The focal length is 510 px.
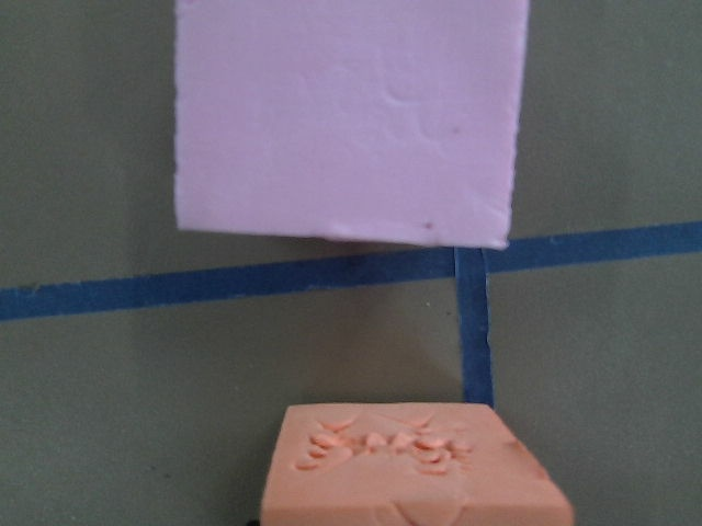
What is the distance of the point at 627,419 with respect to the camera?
166 millimetres

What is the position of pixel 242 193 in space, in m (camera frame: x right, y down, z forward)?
(-0.020, -0.013, 0.093)

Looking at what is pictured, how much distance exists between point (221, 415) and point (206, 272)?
0.046 m

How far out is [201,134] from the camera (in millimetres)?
91

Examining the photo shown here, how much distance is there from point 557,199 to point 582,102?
30 mm

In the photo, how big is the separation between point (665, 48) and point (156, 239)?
16.2 cm

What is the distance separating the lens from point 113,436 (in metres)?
0.159

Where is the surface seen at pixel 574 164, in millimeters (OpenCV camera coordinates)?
(68, -30, 154)

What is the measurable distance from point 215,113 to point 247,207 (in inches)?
0.69

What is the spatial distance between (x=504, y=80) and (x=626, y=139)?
0.083 meters

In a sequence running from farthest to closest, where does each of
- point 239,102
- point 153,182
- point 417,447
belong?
point 153,182 → point 417,447 → point 239,102

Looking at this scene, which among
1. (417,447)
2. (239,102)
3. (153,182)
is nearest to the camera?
(239,102)

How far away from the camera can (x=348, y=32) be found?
90 millimetres

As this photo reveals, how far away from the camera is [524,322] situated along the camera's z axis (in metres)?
0.160

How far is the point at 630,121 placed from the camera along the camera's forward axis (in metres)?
0.153

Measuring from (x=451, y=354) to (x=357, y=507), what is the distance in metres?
0.072

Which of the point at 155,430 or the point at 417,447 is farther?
the point at 155,430

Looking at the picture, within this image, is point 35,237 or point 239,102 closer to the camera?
point 239,102

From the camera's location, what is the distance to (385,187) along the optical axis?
3.71 inches

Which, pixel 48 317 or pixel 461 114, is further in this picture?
pixel 48 317

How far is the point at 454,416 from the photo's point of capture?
0.456 feet

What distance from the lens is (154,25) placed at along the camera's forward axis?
0.470ft

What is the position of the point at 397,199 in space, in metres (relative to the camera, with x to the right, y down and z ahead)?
(0.009, -0.012, 0.095)
